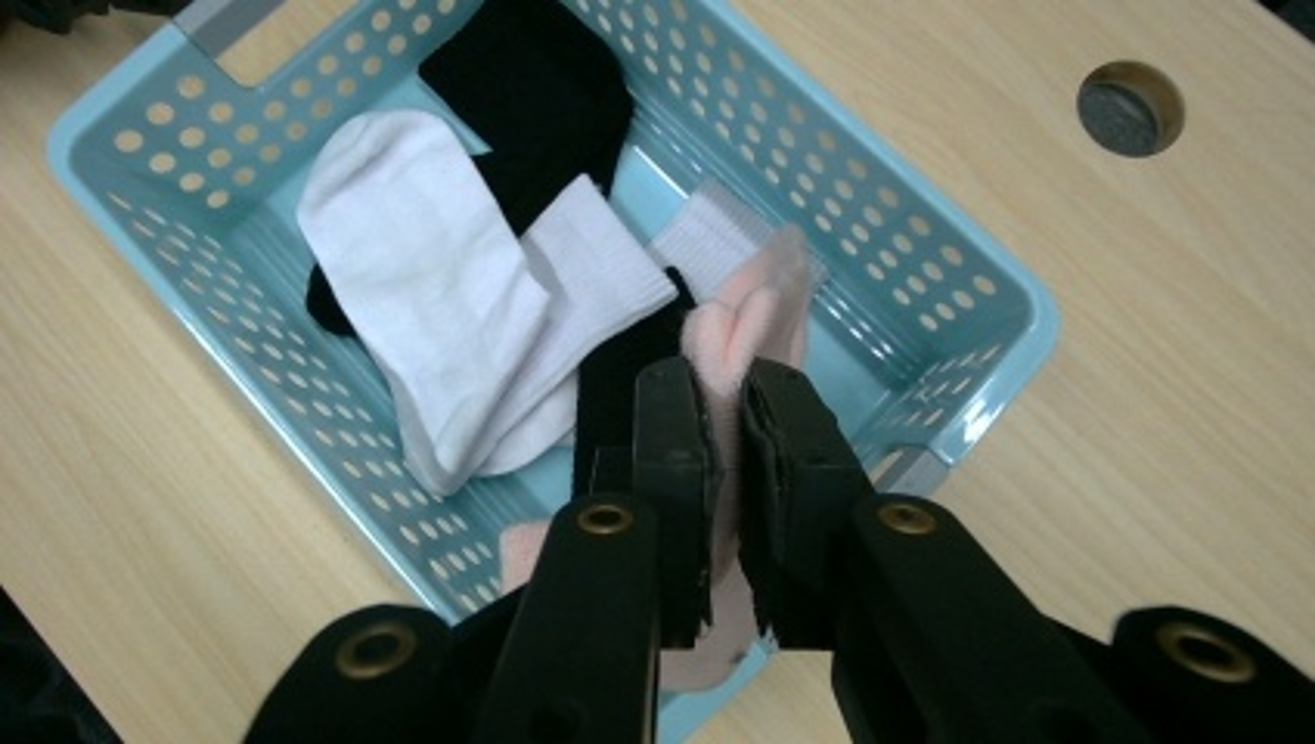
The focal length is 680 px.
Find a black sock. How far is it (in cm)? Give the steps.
Pixel: (519, 94)
Endpoints: (481, 135), (613, 58)
Size in pixels = sqrt((613 - 481)^2 + (135 - 58)^2) = 153 px
Real size ≈ 7.0 cm
Distance = focal length * real size / size in pixels = 680 * 7.0 / 153 = 31.1 cm
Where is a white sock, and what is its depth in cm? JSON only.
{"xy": [441, 311], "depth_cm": 28.2}
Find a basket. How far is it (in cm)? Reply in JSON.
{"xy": [187, 218], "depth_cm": 28.3}
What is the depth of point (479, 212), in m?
0.295
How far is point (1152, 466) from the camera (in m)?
0.287
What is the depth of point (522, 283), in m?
0.268
